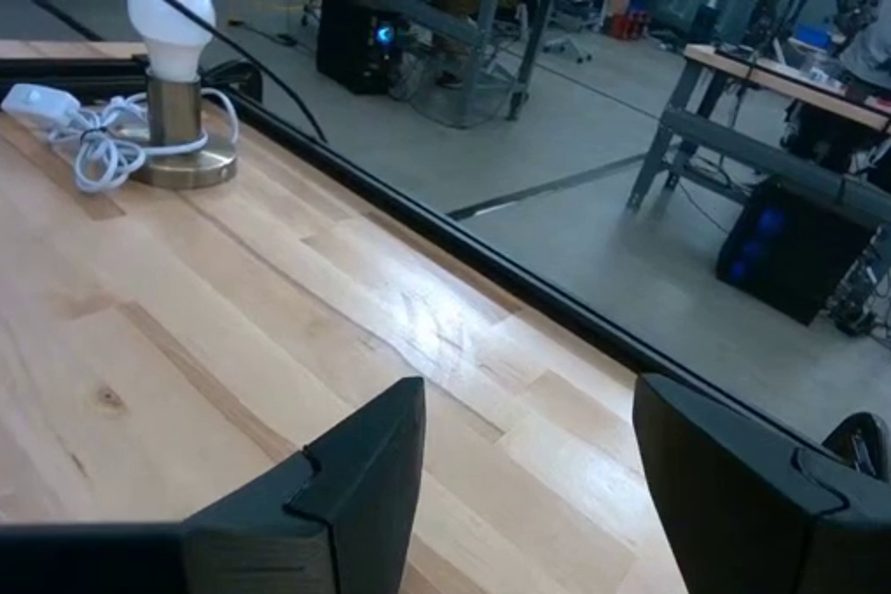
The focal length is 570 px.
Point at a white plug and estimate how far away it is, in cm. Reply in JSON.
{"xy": [39, 103], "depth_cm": 44.6}
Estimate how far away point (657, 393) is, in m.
0.10
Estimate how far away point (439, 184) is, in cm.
262.7
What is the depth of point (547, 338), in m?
0.43
